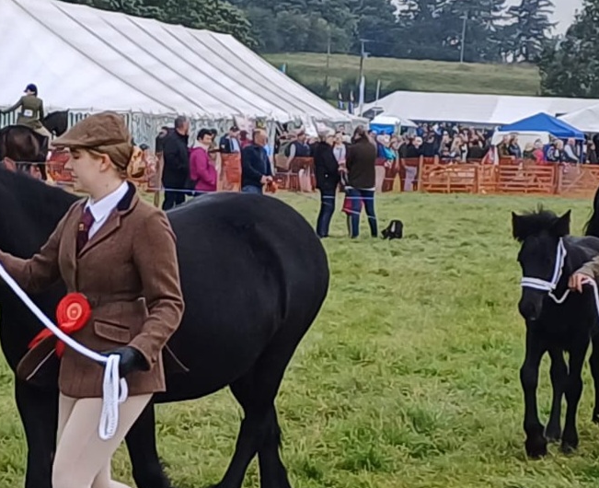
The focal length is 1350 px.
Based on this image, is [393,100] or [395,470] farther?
[393,100]

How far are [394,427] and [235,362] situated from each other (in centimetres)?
248

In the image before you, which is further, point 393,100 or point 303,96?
point 393,100

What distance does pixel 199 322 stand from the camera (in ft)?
18.4

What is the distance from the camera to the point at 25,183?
18.2ft

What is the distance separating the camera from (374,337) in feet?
37.0

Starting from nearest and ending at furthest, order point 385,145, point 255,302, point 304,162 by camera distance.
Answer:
point 255,302
point 304,162
point 385,145

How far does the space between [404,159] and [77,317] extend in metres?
31.6

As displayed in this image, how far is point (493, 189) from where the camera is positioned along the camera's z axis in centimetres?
3608

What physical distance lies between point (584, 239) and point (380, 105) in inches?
2614

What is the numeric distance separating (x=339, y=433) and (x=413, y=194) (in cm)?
2555

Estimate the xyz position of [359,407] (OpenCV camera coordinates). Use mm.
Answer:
(389, 1063, 8721)

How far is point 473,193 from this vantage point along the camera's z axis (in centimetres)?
3502

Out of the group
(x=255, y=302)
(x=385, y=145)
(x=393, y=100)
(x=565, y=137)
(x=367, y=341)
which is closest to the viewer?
(x=255, y=302)

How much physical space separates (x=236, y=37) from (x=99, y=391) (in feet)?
225

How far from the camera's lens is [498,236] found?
69.2 ft

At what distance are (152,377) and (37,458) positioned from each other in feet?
3.13

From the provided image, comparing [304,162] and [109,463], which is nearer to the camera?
[109,463]

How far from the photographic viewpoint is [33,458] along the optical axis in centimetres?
557

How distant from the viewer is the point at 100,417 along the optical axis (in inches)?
187

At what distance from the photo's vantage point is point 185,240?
576cm

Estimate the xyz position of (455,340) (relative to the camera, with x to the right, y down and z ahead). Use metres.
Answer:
(1.32, 0.81, 11.29)

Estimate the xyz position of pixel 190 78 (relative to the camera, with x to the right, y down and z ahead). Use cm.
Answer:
(-303, -456, 3741)
